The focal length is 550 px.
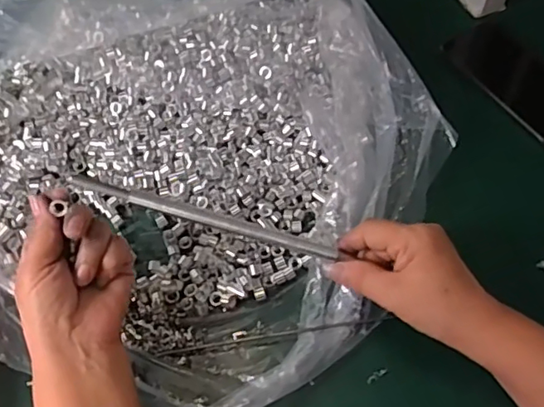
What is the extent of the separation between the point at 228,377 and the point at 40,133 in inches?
11.92

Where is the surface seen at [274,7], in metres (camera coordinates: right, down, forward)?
(0.002, -0.217, 0.601)

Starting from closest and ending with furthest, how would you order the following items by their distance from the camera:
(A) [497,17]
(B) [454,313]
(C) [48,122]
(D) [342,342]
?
(B) [454,313], (D) [342,342], (C) [48,122], (A) [497,17]

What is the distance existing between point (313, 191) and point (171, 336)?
180mm

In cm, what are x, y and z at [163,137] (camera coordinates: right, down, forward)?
(-10.7, -6.6, 54.1)

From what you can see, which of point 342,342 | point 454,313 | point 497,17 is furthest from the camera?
point 497,17

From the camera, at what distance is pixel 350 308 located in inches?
18.01

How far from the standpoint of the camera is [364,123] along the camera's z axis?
527mm

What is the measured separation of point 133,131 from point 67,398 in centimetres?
27.0

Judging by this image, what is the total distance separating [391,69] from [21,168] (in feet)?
1.20

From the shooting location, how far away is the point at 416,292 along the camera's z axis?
1.304 ft

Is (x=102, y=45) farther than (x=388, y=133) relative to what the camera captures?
Yes

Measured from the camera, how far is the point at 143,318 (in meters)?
0.46

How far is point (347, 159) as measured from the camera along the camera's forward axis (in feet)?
1.68

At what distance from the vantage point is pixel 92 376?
1.222ft

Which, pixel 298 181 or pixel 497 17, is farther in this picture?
pixel 497 17

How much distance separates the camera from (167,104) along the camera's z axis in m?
0.56

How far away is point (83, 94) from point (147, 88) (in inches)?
2.66

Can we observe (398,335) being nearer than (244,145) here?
Yes

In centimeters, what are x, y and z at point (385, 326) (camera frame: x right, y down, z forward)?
(9.2, 9.9, 45.3)

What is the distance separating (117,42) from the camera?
0.56 meters

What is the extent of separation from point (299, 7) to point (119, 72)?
0.21 meters

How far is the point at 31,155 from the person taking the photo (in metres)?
0.53
